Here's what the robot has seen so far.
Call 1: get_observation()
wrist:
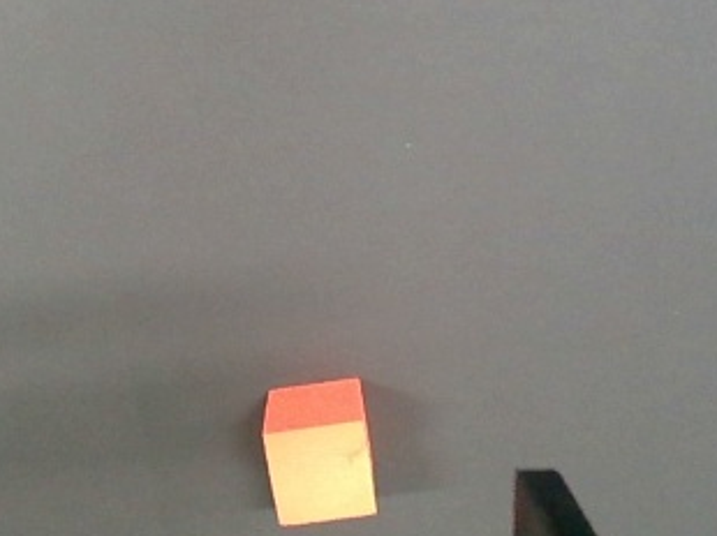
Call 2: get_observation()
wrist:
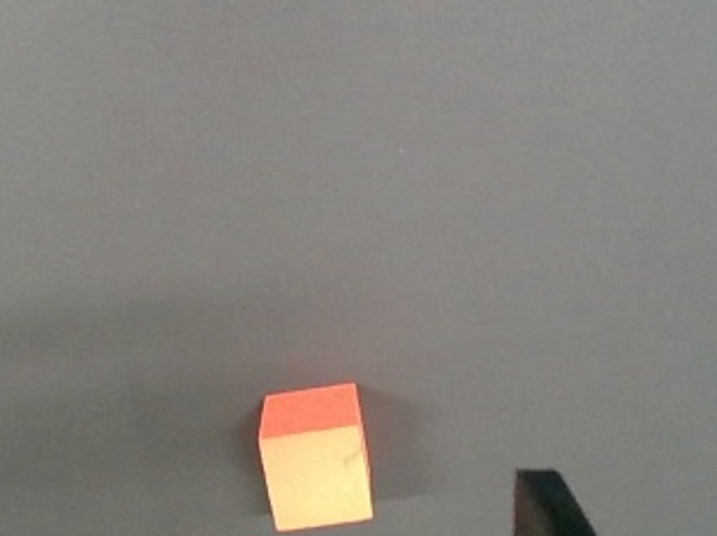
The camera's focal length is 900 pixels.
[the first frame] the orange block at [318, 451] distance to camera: 21.3 in.
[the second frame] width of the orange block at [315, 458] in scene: 2.5 in.
